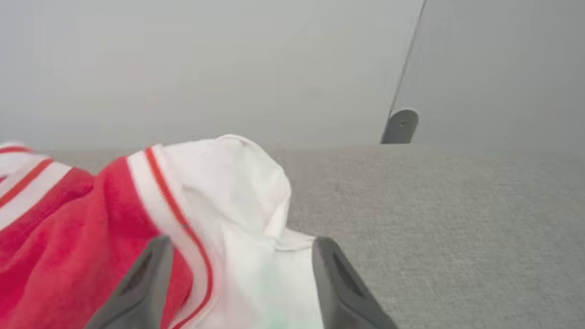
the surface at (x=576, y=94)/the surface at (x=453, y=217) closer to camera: the surface at (x=453, y=217)
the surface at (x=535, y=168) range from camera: 356 millimetres
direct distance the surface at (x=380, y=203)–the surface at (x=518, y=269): 94 millimetres
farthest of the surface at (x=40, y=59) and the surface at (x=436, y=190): the surface at (x=40, y=59)
